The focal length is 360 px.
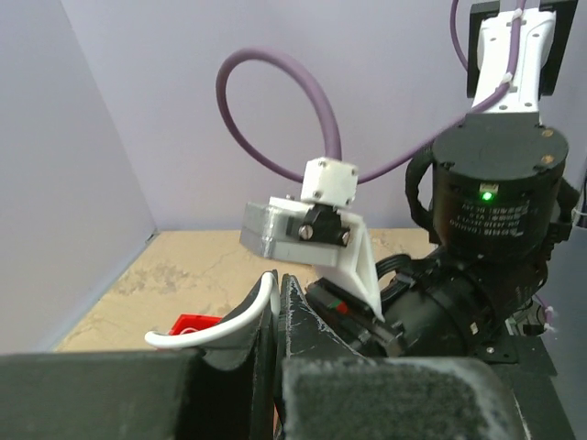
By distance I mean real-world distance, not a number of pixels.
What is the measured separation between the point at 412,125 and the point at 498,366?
46.8 centimetres

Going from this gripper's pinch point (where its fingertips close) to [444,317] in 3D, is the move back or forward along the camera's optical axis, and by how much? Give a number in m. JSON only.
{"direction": "forward", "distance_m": 0.037}

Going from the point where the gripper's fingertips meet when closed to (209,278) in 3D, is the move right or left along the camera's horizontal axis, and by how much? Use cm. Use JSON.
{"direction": "left", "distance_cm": 18.7}

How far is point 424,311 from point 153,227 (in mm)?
961

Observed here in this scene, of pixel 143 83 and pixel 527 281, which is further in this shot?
pixel 143 83

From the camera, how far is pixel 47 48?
71.4 centimetres

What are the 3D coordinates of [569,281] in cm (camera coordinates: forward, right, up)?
(60.6, 46.3, -10.1)

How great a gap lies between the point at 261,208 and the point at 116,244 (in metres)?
0.83

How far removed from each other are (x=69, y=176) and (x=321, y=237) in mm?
781

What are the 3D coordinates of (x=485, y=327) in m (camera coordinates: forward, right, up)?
(0.193, 0.102, -0.057)

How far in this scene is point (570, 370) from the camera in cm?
47.6

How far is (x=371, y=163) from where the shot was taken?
79.3 cm

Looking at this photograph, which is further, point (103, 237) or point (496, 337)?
point (103, 237)

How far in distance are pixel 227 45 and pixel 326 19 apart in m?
0.21

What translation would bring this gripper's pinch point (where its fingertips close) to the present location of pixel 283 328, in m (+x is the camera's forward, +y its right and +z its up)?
(-0.060, 0.004, -0.002)

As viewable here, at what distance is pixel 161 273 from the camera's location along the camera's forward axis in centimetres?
81.7

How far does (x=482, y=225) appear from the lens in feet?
0.54

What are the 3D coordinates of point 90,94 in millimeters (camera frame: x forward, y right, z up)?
(812, -480, 294)

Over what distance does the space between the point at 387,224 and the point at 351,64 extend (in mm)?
374

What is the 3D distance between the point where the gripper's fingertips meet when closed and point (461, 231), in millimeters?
94

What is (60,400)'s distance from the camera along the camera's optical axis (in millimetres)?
31

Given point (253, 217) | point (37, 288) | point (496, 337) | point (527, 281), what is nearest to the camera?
point (253, 217)

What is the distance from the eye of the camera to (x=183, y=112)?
82.4 centimetres

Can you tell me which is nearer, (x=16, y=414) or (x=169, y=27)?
(x=16, y=414)

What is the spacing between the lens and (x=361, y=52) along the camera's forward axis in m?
0.68

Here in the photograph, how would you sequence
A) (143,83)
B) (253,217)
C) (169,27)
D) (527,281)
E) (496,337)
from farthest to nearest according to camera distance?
(143,83) → (169,27) → (496,337) → (527,281) → (253,217)

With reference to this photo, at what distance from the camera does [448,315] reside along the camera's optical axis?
18.5 centimetres
